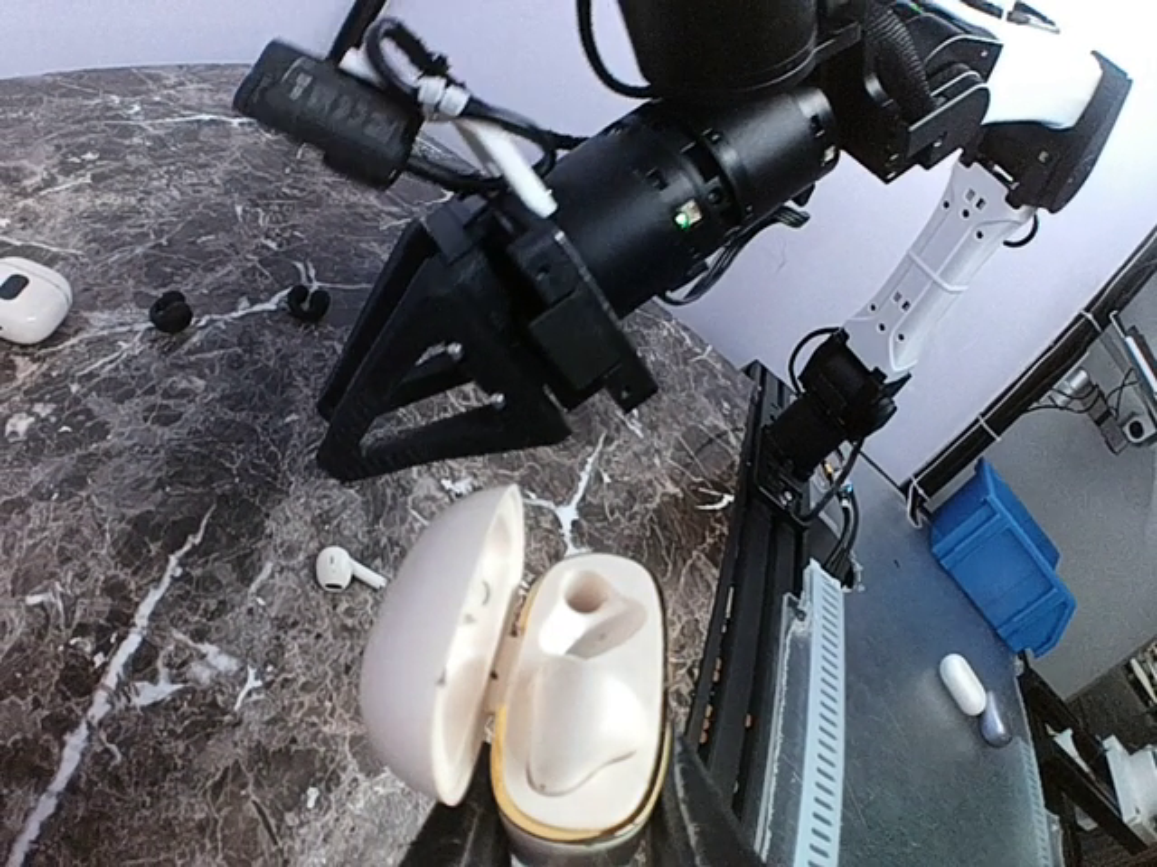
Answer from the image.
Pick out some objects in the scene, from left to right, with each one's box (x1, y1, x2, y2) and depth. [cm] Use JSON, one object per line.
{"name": "black ear tip", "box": [148, 291, 193, 334], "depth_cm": 27.2}
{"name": "black ear tip", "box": [286, 284, 331, 323], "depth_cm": 34.7}
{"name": "white wireless earbud", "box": [316, 545, 387, 592], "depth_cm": 23.7}
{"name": "blue plastic bin", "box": [931, 459, 1076, 657], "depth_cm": 63.5}

